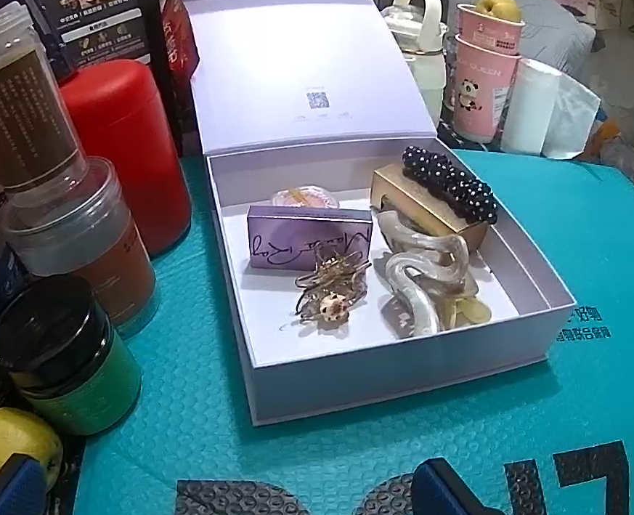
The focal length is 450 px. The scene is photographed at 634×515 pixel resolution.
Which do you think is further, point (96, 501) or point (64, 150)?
point (64, 150)

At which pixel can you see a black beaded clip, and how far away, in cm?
(447, 183), 35.6 cm

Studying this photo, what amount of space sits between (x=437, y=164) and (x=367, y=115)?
0.09 metres

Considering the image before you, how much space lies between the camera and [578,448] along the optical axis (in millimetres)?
246

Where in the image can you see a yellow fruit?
[7, 444]

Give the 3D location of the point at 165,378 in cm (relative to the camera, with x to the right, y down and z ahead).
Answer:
(-9.7, 7.8, 26.8)

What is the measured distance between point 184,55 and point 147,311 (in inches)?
9.78

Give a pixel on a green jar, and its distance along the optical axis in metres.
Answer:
[74,362], 0.199 metres

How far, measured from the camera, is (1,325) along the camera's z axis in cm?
20.5

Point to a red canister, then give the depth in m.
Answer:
[123, 149], 0.287 m

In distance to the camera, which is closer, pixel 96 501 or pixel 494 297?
pixel 96 501

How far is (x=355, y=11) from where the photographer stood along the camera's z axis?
0.46m

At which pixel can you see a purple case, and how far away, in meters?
[306,248], 0.329 meters

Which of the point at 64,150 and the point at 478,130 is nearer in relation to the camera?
the point at 64,150

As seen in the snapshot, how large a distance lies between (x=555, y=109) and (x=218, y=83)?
0.42 m

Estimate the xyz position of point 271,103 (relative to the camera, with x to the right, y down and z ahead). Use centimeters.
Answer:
(-3.7, -14.2, 39.1)

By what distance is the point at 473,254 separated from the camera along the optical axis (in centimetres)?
37.5

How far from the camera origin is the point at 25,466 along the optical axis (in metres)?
0.07

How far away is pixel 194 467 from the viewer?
22.5 cm

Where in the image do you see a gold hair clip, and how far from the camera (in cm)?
(332, 291), 31.1 cm

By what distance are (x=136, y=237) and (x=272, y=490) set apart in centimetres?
18.3

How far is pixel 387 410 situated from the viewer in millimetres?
263

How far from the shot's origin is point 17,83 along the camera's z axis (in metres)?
0.19
